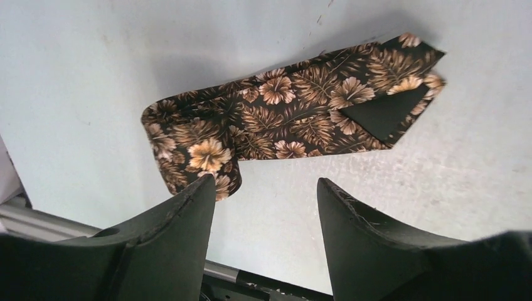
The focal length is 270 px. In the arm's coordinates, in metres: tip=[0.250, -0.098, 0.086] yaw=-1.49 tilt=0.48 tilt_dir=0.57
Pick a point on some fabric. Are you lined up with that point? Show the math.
Fabric: pixel (335, 105)
Where the gripper would land: (286, 134)
Error right in the image ≈ 0.035 m
Error up in the image ≈ 0.029 m
Image right, in the arm's axes = (cos(yaw), sin(yaw)) = (cos(-1.49), sin(-1.49)) = (0.081, -0.997)
Image up, in the arm's axes = (-sin(yaw), cos(yaw)) = (0.997, 0.081)
Move = error right × image right + error up × image up = 0.035 × (0.081, -0.997) + 0.029 × (0.997, 0.081) = (0.032, -0.033) m
Goal = tip + move = (0.250, -0.098) + (0.032, -0.033) = (0.282, -0.131) m
Distance to move = √(0.032² + (-0.033)²) = 0.046 m
Lined up (within 0.02 m)? 0.046 ≥ 0.02, so no
